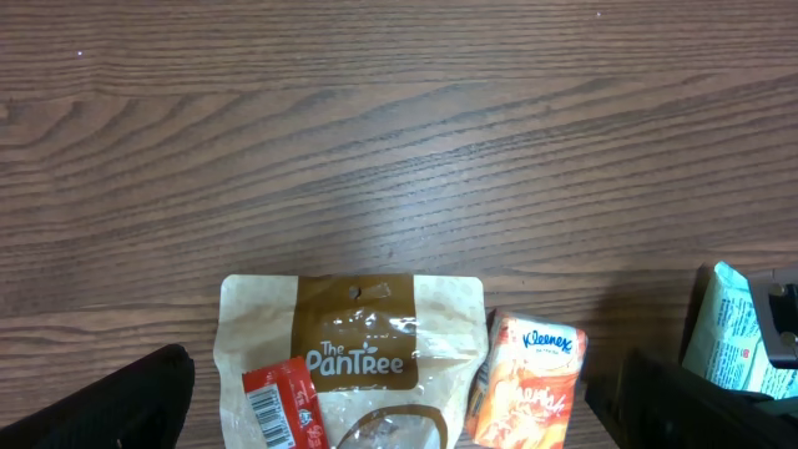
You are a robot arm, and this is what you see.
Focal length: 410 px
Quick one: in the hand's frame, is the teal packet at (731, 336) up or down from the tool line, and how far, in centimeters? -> down: 9.5
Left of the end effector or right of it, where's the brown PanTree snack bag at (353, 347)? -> left
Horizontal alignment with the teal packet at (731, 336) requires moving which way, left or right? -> right
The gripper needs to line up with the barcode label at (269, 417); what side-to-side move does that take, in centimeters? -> left: 6.5
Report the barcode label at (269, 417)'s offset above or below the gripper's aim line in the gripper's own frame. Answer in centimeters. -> down: 10.3
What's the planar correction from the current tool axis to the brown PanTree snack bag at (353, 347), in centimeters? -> left: 2.6; down: 8.7
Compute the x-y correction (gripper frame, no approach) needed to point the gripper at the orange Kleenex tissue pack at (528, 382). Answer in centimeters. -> right: 7.0; down: 10.3
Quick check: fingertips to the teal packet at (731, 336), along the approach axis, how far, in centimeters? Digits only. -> 11.9
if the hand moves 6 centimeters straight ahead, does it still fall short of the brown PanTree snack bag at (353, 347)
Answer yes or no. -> Yes
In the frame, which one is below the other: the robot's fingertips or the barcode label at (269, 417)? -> The barcode label at (269, 417)
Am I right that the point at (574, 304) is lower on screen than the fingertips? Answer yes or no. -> No
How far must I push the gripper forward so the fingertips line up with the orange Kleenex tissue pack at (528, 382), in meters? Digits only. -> 0.091
